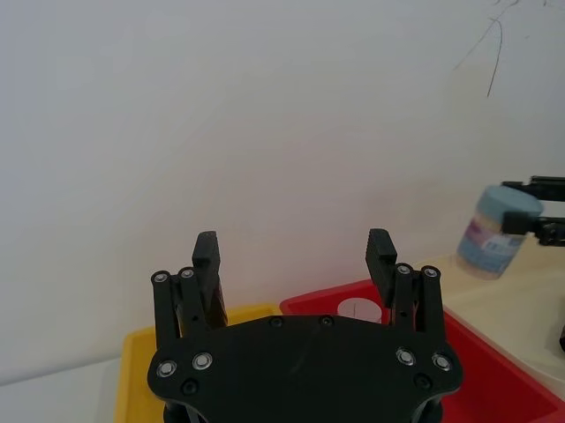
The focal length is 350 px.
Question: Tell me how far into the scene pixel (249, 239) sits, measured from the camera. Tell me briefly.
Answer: Around 0.462 metres.

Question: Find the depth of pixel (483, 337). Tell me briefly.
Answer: It's 0.376 metres away.

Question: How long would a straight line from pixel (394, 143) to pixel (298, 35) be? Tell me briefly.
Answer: It comes to 0.200 metres.

